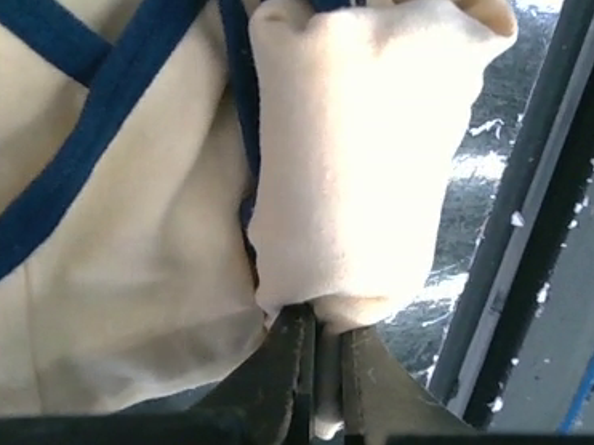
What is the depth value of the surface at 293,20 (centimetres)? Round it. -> The camera is 10 cm from the surface at 293,20.
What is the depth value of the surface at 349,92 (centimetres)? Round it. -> The camera is 10 cm from the surface at 349,92.
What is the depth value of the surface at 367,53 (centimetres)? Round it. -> The camera is 10 cm from the surface at 367,53.
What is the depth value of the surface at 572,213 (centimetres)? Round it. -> The camera is 21 cm from the surface at 572,213.
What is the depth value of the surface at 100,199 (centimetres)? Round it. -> The camera is 11 cm from the surface at 100,199.
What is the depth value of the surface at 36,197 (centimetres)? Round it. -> The camera is 9 cm from the surface at 36,197.
